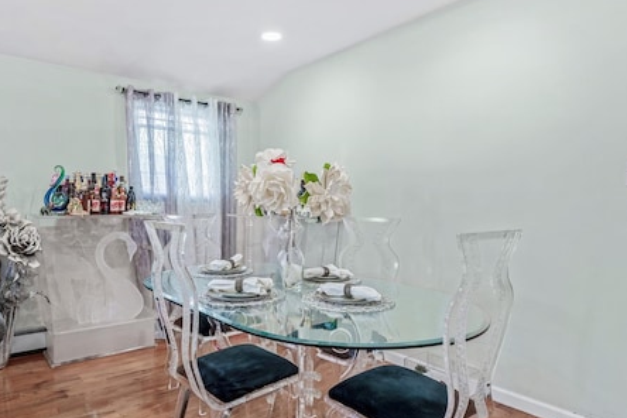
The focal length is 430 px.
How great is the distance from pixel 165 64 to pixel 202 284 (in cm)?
208

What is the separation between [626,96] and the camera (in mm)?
2041

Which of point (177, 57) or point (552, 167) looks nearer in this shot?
point (552, 167)

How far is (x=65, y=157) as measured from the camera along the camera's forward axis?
3191mm

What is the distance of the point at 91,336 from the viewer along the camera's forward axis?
296 centimetres

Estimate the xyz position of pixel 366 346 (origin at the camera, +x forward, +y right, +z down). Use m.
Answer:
(1.26, 0.15, 0.40)

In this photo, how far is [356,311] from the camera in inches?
64.6

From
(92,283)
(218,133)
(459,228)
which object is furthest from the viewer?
(218,133)

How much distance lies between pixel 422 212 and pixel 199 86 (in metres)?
2.26

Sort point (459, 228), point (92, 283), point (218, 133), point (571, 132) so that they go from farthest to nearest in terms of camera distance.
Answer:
point (218, 133)
point (92, 283)
point (459, 228)
point (571, 132)

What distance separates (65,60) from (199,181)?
1379mm

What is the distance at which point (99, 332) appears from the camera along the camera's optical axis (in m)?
3.00

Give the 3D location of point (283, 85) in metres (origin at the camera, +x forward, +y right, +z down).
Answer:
(3.91, -0.29, -1.13)

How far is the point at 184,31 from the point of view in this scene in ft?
9.52

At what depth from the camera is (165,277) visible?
2105 mm

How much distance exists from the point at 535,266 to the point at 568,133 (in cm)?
69

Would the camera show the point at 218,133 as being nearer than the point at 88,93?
No

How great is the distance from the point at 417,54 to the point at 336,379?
2.11 meters

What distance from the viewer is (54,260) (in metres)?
3.09

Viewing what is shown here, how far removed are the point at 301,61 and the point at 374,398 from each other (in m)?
2.84

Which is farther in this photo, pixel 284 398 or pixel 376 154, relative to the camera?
pixel 376 154

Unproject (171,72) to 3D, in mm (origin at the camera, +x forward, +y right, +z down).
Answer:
(3466, -1175, -1124)

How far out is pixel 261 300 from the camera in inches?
69.2
